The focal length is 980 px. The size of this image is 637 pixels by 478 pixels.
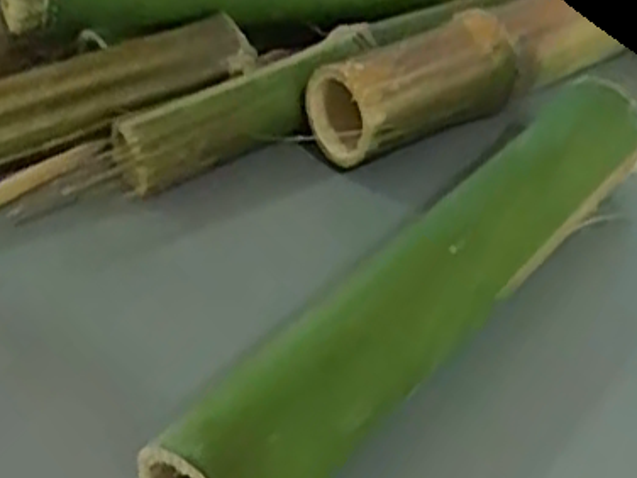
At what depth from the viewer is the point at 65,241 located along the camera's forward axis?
0.29 m

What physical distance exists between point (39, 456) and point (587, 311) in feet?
0.45

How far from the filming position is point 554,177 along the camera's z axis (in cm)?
26.0

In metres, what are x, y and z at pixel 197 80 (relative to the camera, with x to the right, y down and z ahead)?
(-0.039, -0.051, 0.324)

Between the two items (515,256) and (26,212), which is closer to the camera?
(515,256)

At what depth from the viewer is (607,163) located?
0.900ft

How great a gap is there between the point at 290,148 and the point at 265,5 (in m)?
0.06

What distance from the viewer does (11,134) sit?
30.7 centimetres

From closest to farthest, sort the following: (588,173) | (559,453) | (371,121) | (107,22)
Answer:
(559,453)
(588,173)
(371,121)
(107,22)

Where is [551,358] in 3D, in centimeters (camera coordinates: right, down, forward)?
(5.6, 2.8, 23.2)

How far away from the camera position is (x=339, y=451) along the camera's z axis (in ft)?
0.65

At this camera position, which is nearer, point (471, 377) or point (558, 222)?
point (471, 377)

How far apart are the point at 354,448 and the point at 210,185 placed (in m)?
0.14

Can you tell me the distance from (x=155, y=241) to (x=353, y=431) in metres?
0.12

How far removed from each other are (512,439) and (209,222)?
0.13 meters

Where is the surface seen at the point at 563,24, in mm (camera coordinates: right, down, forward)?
(85, -74, 343)

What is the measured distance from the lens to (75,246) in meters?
0.29

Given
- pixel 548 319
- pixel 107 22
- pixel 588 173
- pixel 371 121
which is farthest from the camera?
pixel 107 22

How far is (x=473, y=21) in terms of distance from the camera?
32.8 cm

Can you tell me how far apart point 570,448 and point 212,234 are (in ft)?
0.44

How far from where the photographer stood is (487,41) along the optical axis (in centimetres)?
32.6

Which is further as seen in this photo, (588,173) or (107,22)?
(107,22)

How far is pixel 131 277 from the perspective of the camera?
11.12 inches
